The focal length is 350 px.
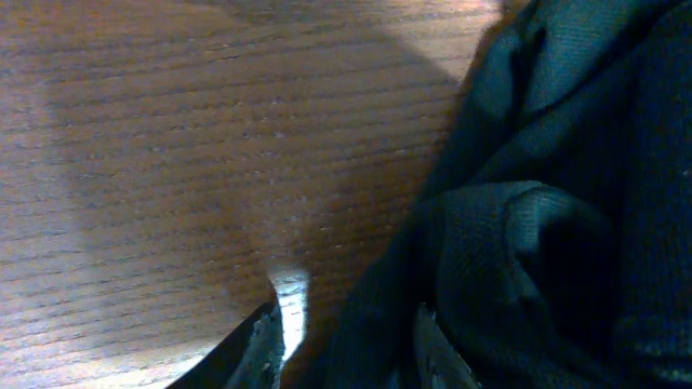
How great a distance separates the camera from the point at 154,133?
0.08 metres

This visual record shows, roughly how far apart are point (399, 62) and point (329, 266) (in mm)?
57

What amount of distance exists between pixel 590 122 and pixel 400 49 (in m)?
0.05

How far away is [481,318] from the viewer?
7.6 cm

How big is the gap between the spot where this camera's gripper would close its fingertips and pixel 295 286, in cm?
1.6

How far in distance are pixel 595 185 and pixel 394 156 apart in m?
0.05

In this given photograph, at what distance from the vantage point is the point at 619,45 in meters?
0.09

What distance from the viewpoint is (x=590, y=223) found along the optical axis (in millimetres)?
83

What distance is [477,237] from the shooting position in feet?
0.25

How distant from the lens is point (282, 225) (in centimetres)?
9.0

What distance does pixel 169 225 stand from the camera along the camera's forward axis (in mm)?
84

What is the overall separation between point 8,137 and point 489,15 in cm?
11.4

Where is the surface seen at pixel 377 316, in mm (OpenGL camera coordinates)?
(7, -30, -87)

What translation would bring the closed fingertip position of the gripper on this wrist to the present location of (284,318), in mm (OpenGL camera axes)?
(-17, 0, -1)

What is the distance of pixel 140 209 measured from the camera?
0.08 meters

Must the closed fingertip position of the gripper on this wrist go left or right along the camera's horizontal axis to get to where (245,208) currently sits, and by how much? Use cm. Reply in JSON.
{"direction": "left", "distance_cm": 2.4}

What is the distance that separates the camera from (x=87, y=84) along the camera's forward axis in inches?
2.87

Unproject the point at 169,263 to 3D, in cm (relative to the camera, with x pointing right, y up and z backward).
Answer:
(-4.4, -1.7, -8.6)

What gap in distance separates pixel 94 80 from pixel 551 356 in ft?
0.37

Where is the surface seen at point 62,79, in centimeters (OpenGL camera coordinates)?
(-5.9, 2.4, -7.2)

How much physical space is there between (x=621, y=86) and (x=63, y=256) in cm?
14.0
